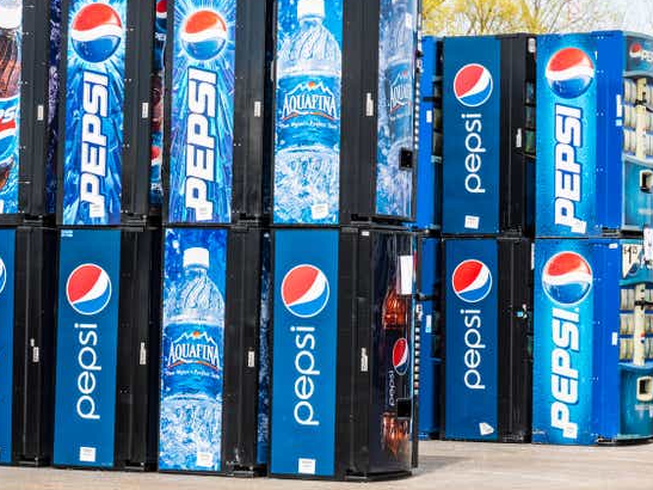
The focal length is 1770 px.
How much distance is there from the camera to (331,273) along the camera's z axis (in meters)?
14.9

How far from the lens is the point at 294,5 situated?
49.5ft

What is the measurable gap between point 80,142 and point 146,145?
2.03ft

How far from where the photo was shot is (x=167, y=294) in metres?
15.5

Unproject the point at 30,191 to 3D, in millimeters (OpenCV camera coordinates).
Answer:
(-2653, -476, 15838)

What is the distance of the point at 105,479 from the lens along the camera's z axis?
14960 mm

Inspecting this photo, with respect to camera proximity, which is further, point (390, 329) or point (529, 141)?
point (529, 141)

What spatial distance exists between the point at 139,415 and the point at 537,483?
351 centimetres

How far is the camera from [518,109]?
19.4m

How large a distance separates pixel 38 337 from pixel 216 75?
2.84 metres

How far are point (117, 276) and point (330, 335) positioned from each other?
2.04m

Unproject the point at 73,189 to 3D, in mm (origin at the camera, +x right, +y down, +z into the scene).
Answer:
(-2249, -493, 15711)

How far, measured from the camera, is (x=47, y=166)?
1587cm

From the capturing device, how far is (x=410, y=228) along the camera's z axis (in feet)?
51.7

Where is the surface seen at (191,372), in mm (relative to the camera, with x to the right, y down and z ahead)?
(-1168, 1101, 15321)

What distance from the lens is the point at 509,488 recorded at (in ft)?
48.7

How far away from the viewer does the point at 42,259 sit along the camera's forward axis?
15.8 meters

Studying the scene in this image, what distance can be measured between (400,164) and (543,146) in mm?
4432

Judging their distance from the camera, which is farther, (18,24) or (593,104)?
(593,104)

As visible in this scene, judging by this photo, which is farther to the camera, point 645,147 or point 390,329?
point 645,147

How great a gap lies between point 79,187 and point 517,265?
18.9ft
